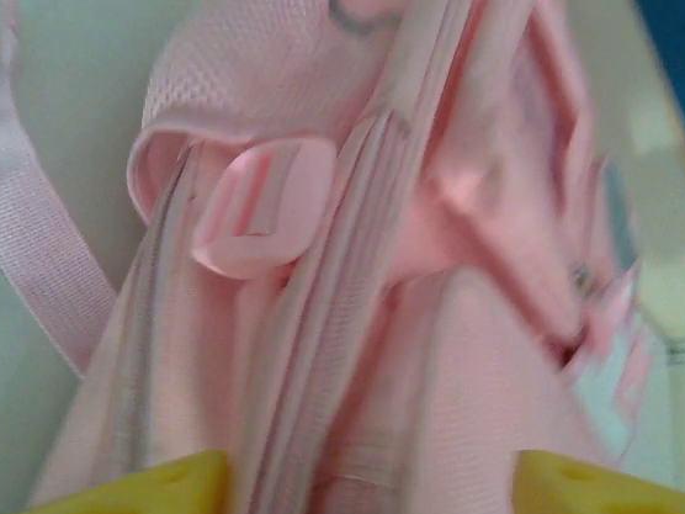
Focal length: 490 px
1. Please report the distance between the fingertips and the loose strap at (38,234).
It's 13.8 cm.
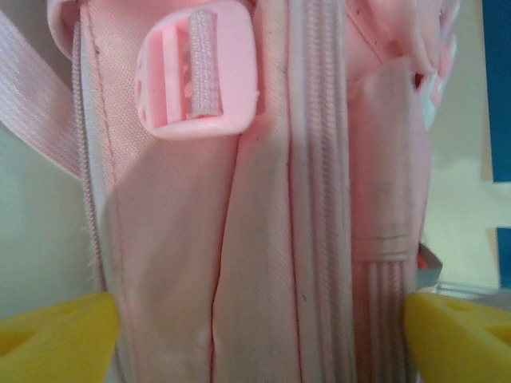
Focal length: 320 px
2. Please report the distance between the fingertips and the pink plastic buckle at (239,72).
It's 6.6 cm.
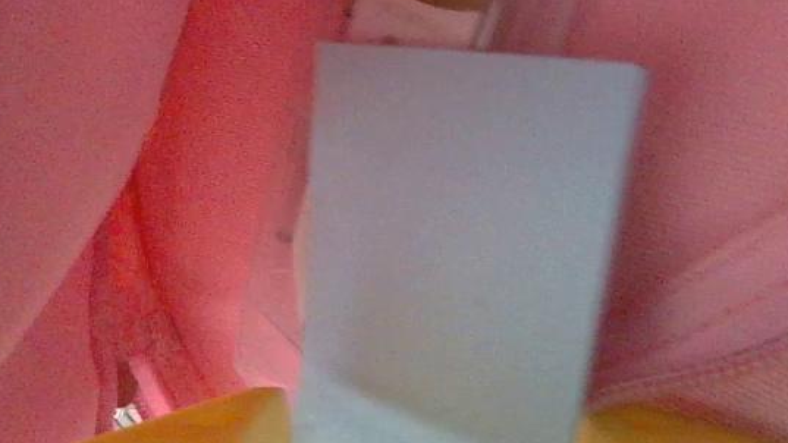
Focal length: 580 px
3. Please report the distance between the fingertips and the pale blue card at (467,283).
It's 2.7 cm.
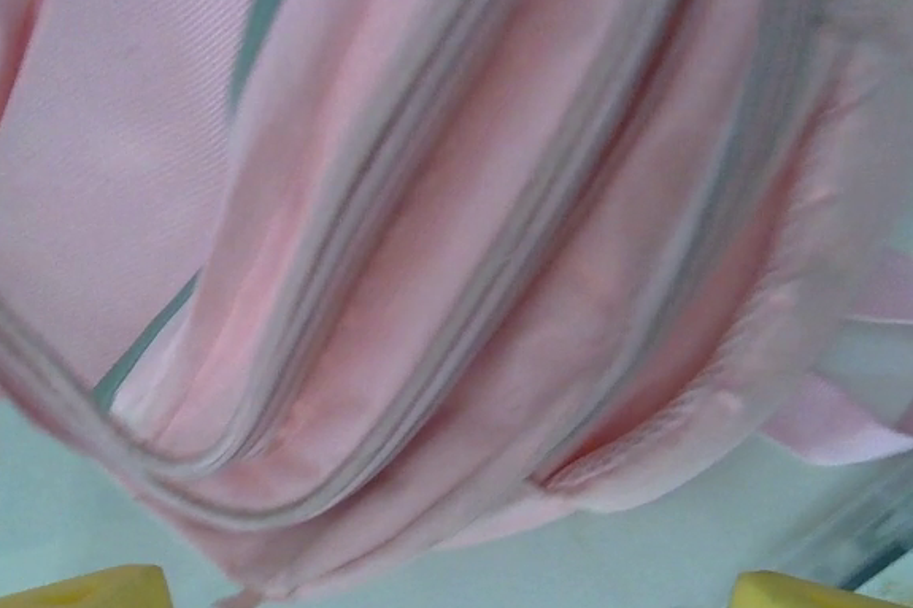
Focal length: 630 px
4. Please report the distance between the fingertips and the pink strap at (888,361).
It's 15.1 cm.
